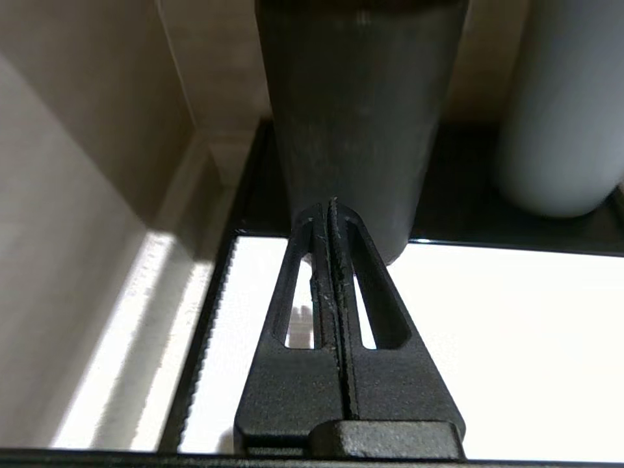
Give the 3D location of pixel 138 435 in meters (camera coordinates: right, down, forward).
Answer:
(-0.094, 0.109, 0.221)

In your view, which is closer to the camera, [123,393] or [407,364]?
[407,364]

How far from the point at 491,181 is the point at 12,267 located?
237mm

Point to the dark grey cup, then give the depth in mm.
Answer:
[356, 117], 141 mm

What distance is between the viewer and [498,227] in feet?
0.73

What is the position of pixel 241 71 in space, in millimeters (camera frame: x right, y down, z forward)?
(-48, -110, 284)

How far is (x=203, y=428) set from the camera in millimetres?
162

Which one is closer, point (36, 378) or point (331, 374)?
point (331, 374)

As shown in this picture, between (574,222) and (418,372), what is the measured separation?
7.25 inches

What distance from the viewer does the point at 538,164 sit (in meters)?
0.21

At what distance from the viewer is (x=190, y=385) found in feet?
0.56

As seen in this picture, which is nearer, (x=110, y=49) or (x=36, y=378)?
(x=36, y=378)

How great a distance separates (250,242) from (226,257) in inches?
0.61

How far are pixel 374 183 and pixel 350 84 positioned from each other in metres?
0.04

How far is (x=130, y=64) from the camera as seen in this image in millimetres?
228

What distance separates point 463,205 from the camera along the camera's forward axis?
0.23m

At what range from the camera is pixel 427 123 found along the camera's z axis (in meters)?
0.15

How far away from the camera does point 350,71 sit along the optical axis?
129 millimetres
